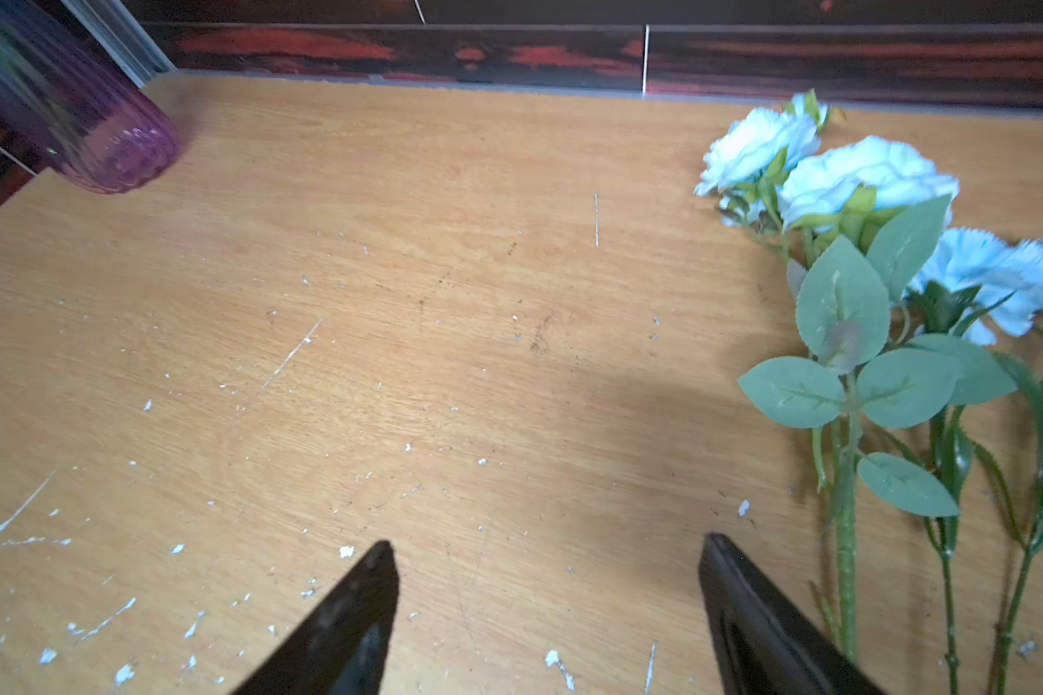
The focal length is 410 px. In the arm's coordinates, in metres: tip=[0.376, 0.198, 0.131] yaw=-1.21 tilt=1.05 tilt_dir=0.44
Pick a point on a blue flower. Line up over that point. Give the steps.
Blue flower: at (879, 164)
Where the gripper would land: (575, 587)
Error right in the image ≈ 0.176 m
Error up in the image ≈ 0.180 m
Image right, in the arm's axes = (cos(yaw), sin(yaw)) = (cos(-1.21), sin(-1.21)) = (0.353, -0.936)
Image up, in the arm's axes = (-sin(yaw), cos(yaw)) = (0.936, 0.353)
Move = error right * image right + error up * image up = 0.176 * (0.353, -0.936) + 0.180 * (0.936, 0.353) = (0.231, -0.101) m
Target = tip + move = (0.376, 0.198) + (0.231, -0.101) = (0.607, 0.097) m
Distance to move = sqrt(0.231^2 + (-0.101)^2) = 0.252 m
Lined up before moving (within 0.02 m)? 0.252 >= 0.02, so no
